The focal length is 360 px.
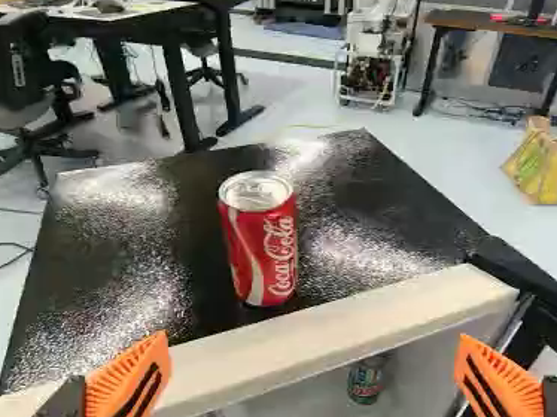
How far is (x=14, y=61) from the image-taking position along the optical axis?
1650 millimetres

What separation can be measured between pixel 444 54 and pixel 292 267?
3.397 meters

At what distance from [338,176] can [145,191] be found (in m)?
0.251

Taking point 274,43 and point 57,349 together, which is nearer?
point 57,349

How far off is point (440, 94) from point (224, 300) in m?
3.438

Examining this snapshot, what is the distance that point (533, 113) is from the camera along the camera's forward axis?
9.110 ft

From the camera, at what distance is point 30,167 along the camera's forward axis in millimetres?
2259

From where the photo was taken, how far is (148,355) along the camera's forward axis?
15.3 centimetres

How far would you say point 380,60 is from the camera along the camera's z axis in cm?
284.9

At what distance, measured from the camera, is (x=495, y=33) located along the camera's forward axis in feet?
9.364

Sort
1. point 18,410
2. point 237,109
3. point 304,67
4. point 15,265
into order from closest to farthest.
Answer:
point 18,410 < point 15,265 < point 237,109 < point 304,67

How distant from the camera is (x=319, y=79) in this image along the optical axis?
3.689m

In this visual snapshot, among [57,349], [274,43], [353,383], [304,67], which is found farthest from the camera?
[274,43]

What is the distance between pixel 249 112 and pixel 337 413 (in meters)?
2.549

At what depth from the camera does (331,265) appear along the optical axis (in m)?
0.348

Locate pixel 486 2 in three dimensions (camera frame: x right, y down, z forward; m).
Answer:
(1.601, -1.573, 2.846)

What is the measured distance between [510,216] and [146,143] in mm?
2250

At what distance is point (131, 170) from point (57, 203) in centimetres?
10.1

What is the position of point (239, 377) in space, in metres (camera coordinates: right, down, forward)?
(-0.029, 0.124, 0.250)

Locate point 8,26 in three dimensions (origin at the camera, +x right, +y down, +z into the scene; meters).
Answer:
(-1.066, -0.710, 1.625)

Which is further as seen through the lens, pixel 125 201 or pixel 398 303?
pixel 125 201

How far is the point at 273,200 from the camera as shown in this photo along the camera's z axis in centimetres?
26.5

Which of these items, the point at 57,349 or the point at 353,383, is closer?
the point at 57,349
